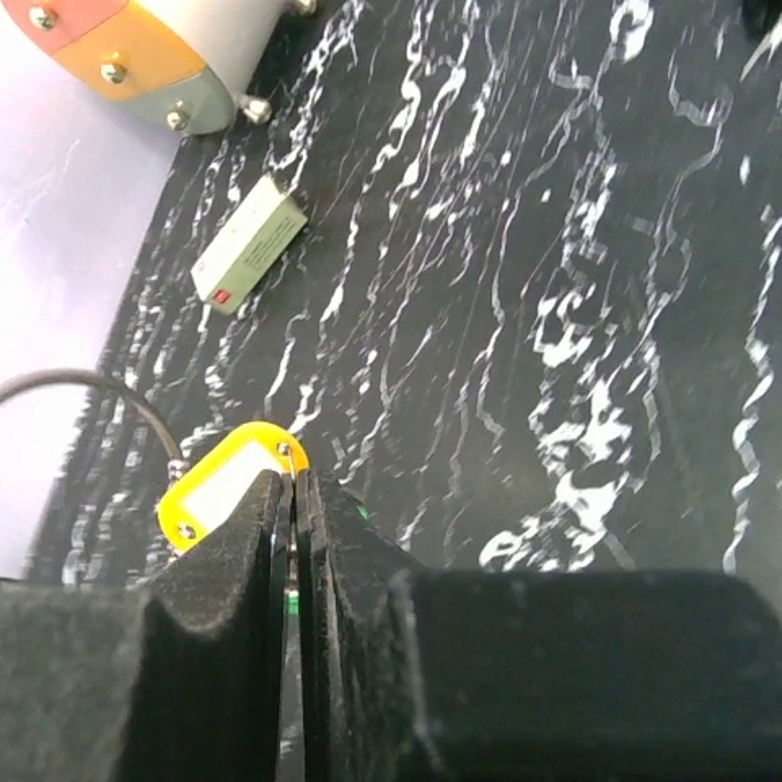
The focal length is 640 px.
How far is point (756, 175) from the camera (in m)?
0.29
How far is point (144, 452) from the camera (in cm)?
61.5
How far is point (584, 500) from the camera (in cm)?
30.2
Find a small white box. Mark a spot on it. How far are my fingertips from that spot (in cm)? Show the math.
Where the fingertips would meet: at (275, 469), depth: about 14.9 cm
Small white box: at (267, 220), depth: about 52.4 cm
Forward = object depth - fingertip depth = 52.4 - 14.9 = 37.5 cm
Right of the fingertips: about -2.7 cm
Down from the fingertips: about -16.1 cm
Distance = sqrt(forward^2 + right^2 + down^2) = sqrt(37.5^2 + (-2.7)^2 + (-16.1)^2) = 40.9 cm
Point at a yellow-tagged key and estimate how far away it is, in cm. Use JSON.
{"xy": [196, 505], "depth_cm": 15.8}
